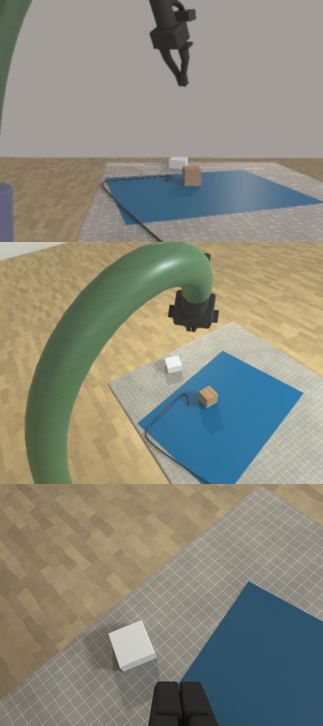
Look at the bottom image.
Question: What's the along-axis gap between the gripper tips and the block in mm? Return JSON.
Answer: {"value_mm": 212}

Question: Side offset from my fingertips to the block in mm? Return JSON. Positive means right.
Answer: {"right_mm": -41}

